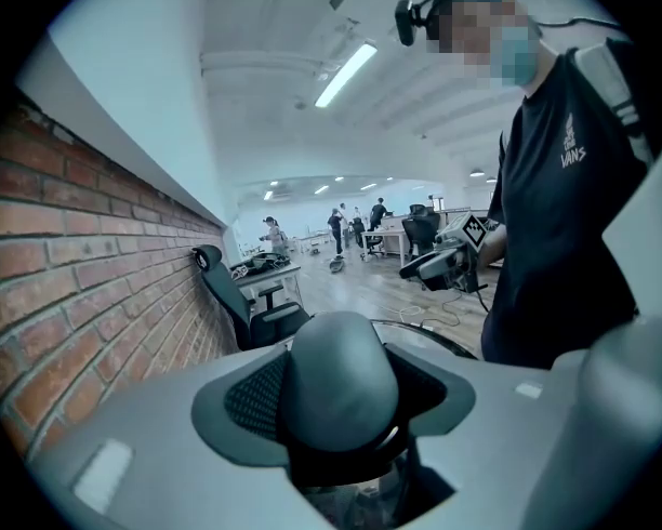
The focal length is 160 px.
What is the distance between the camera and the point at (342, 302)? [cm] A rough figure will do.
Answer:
250
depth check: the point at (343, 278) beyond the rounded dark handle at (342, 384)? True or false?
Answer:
True.
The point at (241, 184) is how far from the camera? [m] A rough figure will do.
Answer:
2.51
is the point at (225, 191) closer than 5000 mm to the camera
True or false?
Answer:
True.
